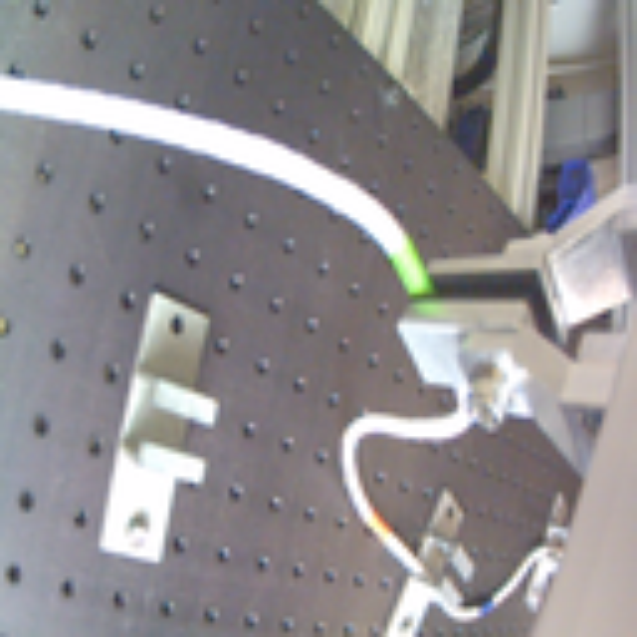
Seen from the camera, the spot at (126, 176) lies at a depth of 21.8 cm.
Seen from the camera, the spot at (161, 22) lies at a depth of 22.7 cm.
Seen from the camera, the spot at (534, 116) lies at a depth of 50.5 cm.
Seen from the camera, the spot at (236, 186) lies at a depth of 25.4 cm.
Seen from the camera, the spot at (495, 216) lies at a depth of 40.4 cm.
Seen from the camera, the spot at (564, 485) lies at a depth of 49.9 cm.
